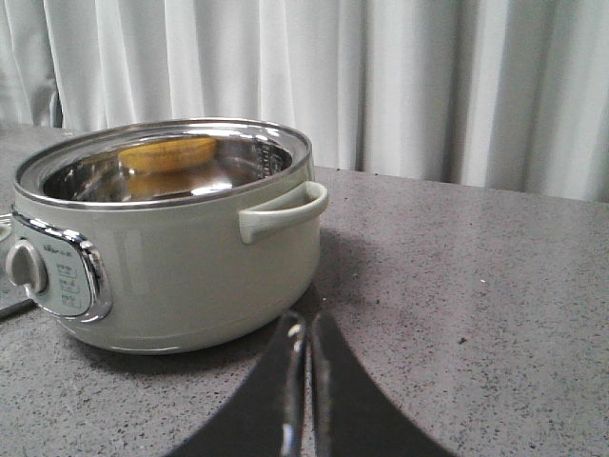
Claim one says the pot at (166, 235) is the smaller object; claim two says the handle at (267, 216) is the smaller object. Which is wrong, claim two or claim one?
=> Claim one.
Would it be wrong to say the part of the pot at (166, 235) is in the left half of the picture?
=> No.
